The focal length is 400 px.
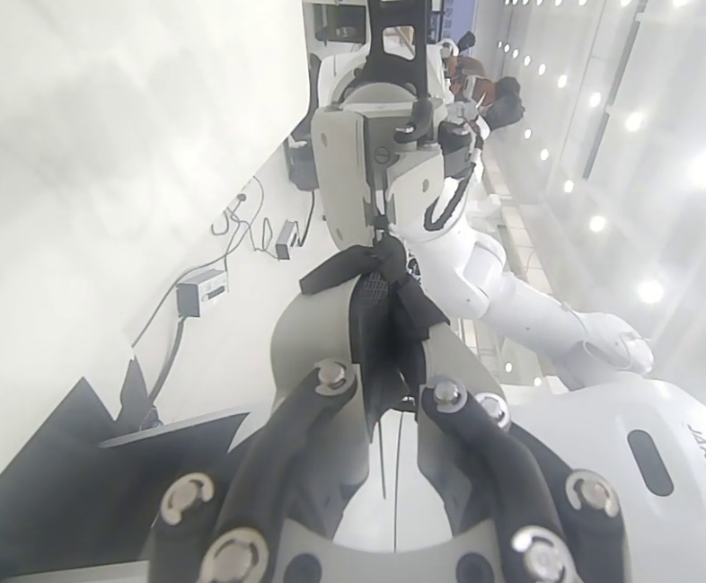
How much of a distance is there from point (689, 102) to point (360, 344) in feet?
18.95

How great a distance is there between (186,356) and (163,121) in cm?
146.3

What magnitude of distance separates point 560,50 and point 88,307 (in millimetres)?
7339

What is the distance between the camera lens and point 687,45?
156.88 inches

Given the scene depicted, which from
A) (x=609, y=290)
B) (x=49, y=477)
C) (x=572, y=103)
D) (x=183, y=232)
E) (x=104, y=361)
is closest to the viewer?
(x=183, y=232)

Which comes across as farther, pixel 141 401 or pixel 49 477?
pixel 141 401

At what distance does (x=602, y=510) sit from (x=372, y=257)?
0.09 metres

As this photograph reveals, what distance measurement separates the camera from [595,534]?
2.39 inches

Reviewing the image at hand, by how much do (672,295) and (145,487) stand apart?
17.978 ft

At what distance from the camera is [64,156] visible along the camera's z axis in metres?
0.27

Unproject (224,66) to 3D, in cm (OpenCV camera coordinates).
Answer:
(-13.5, -24.6, 45.7)

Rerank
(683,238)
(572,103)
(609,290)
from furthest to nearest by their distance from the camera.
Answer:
(572,103), (609,290), (683,238)

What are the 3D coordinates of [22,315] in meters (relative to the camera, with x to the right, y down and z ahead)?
(-0.184, 0.014, 0.253)

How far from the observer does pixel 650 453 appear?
383 mm

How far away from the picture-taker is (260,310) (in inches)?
92.92

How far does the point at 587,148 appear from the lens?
5.41 m

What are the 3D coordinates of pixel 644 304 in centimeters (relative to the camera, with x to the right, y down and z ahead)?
(370.5, 17.3, 464.3)

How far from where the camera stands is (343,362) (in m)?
0.10

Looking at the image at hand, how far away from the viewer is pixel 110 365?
0.79m

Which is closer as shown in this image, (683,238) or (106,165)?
(106,165)

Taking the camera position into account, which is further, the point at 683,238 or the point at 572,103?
the point at 572,103

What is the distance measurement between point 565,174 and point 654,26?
2008 millimetres

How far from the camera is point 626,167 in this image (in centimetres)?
479.6
